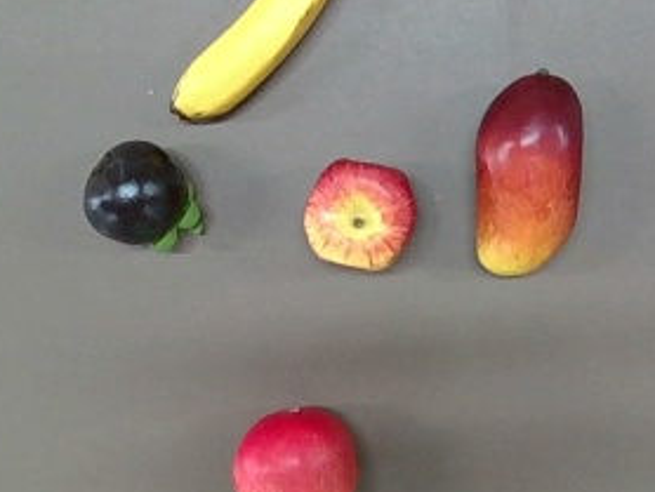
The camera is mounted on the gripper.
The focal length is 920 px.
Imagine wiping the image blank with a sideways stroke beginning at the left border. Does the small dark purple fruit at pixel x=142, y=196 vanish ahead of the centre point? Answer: yes
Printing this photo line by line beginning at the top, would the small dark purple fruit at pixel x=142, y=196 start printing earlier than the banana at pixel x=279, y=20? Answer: no
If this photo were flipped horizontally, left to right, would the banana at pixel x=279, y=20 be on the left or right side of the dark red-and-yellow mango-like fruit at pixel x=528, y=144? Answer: right
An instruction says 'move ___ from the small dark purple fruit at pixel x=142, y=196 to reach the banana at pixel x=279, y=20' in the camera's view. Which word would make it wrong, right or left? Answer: left
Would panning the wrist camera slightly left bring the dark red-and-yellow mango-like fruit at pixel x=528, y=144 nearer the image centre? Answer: no
